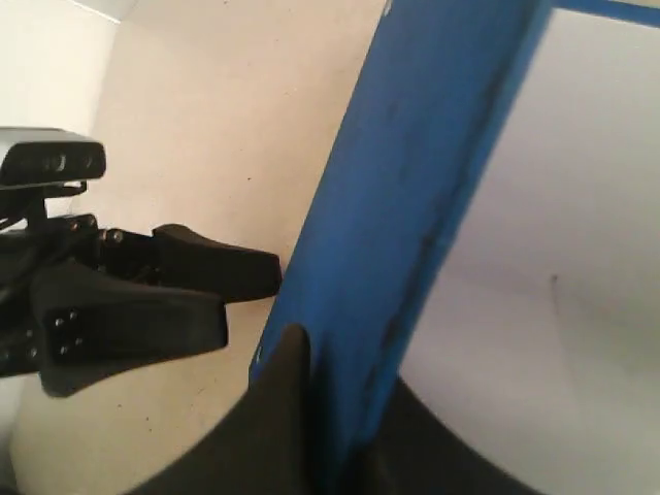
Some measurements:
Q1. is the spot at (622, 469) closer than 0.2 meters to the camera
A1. yes

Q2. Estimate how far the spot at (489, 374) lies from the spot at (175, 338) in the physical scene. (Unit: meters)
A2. roughly 0.111 meters

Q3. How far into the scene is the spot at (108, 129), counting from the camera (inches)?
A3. roughly 29.4 inches

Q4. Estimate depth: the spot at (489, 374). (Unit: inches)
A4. roughly 6.3 inches

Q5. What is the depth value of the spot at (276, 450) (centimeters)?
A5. roughly 6.9 centimeters

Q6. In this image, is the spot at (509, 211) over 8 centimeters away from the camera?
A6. yes

